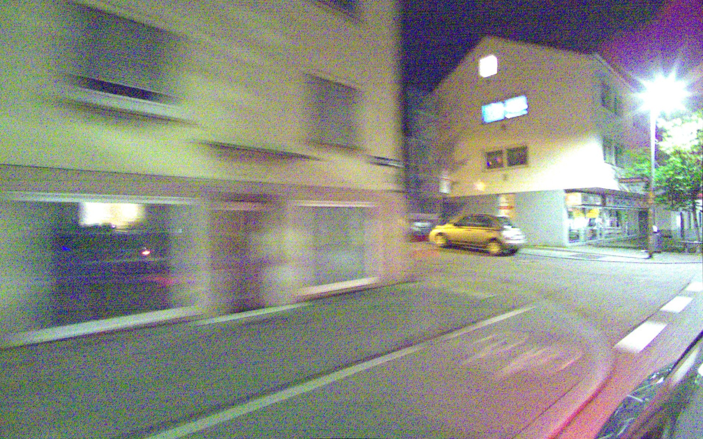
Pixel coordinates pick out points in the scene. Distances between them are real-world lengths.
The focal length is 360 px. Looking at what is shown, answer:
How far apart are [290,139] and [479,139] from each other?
19.0m

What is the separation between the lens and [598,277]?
29.9ft

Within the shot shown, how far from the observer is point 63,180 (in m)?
4.28

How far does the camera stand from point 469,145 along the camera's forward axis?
2325 cm

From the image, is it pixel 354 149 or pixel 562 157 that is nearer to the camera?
pixel 354 149

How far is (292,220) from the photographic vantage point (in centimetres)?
636

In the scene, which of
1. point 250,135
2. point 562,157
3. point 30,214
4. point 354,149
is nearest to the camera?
point 30,214

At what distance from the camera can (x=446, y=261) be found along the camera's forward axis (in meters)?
11.2

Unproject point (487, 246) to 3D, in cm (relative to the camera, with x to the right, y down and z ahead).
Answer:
(541, 115, 1400)

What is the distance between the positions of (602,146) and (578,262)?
975cm

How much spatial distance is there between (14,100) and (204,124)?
209 cm

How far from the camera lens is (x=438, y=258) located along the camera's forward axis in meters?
11.9

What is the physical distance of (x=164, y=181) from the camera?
5.02 m

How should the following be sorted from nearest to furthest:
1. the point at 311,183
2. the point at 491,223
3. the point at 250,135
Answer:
the point at 250,135 → the point at 311,183 → the point at 491,223

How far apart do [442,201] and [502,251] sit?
1155 centimetres

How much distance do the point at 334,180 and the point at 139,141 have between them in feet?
11.0

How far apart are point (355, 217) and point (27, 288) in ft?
16.7

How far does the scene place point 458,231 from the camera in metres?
14.8

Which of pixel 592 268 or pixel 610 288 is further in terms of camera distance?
pixel 592 268

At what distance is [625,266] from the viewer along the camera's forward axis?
11.4 m

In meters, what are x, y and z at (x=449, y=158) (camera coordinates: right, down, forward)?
(6.90, -3.64, 24.32)

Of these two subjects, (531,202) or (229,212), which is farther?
(531,202)

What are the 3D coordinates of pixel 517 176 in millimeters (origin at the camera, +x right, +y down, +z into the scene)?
(9834, -2125, 20960)
